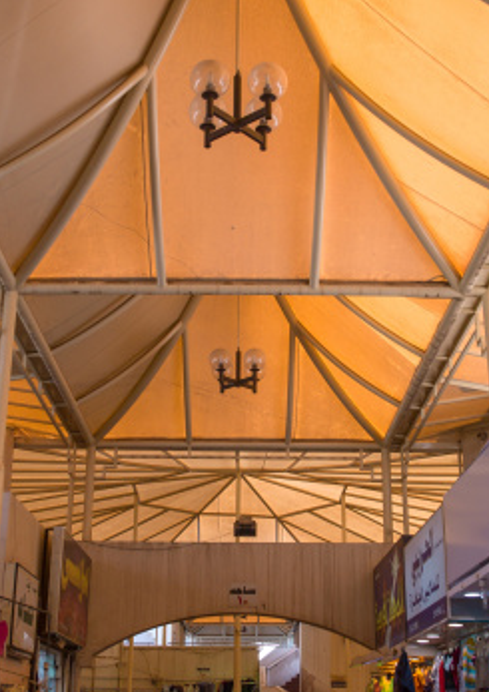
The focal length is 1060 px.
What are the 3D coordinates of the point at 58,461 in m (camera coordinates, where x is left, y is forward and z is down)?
(3.84, 22.00, 2.39)

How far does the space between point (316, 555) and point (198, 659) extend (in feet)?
36.5

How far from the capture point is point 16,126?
1061 centimetres

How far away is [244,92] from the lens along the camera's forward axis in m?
11.6

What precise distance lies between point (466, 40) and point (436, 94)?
99 cm

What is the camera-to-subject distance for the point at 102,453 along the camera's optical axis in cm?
2139

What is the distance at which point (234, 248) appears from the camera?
44.2 feet

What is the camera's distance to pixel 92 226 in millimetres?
12986

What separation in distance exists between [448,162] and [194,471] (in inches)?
513

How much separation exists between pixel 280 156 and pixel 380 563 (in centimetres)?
872

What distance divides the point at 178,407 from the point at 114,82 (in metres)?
9.45

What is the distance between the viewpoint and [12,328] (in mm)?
13089

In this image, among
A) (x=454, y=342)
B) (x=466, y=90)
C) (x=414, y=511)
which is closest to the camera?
(x=466, y=90)

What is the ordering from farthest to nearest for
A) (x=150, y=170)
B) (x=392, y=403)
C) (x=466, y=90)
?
(x=392, y=403) > (x=150, y=170) > (x=466, y=90)

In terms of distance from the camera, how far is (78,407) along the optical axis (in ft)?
61.1

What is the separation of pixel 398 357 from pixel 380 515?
10.4 meters

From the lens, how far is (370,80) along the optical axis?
431 inches

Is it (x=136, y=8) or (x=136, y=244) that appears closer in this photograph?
(x=136, y=8)

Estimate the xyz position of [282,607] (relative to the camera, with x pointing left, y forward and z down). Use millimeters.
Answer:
(-703, 19775, 4846)

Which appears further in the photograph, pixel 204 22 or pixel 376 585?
pixel 376 585

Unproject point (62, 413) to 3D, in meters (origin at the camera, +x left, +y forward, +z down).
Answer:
(3.22, 18.86, 1.20)

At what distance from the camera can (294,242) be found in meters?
13.2
